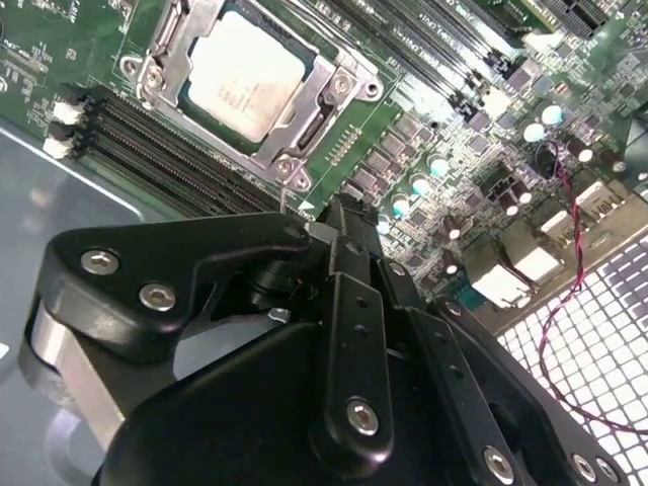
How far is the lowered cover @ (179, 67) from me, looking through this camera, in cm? About 17.1 cm from the camera.
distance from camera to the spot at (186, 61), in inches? Around 6.7 in.
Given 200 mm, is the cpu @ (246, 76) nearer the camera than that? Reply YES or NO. YES.
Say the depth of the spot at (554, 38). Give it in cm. 15.6 cm from the camera.
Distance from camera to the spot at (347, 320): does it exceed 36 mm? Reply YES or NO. YES.
